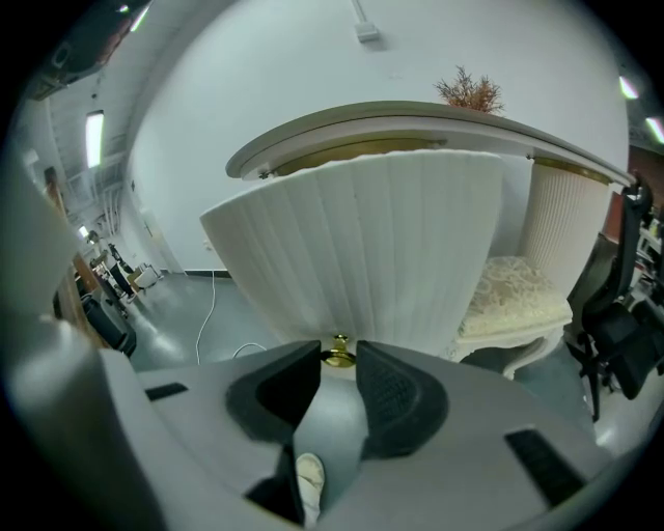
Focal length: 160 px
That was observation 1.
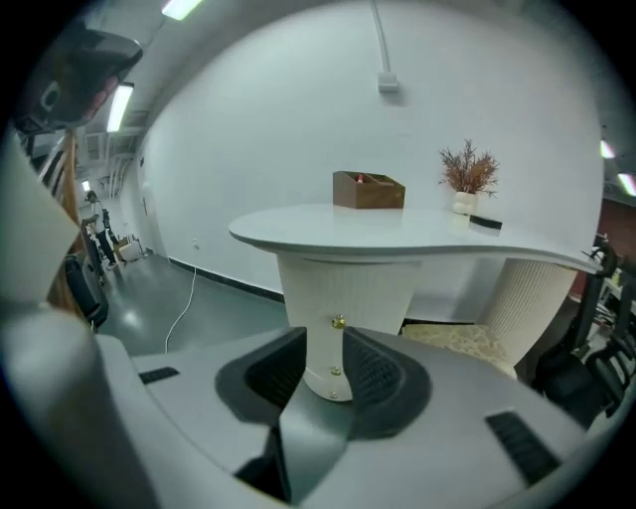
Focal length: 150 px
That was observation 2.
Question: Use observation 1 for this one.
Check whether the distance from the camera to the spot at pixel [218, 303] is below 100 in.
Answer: yes

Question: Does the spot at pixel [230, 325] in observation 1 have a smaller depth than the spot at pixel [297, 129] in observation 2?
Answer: no

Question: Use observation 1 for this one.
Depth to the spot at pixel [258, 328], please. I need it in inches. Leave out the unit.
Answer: 34.4

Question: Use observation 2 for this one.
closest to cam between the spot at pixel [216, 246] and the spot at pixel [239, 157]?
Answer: spot at pixel [239, 157]

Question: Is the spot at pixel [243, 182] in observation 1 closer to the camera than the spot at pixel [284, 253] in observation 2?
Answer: no

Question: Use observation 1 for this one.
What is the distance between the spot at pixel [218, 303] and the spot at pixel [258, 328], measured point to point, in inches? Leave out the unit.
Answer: 22.0

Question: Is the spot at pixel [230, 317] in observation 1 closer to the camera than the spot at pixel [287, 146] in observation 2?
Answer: no

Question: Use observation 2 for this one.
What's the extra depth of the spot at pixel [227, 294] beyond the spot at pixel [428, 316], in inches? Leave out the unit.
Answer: 12.0

